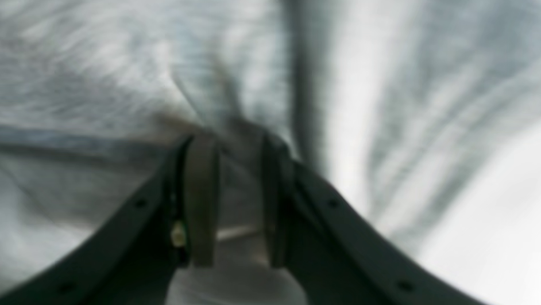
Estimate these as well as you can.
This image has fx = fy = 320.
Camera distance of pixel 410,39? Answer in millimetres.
123mm.
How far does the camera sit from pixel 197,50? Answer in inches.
4.4in.
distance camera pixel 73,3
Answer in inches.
4.3in.
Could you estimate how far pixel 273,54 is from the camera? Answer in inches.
4.4in.
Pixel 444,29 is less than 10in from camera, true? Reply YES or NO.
YES.
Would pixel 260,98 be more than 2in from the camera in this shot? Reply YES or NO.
YES.
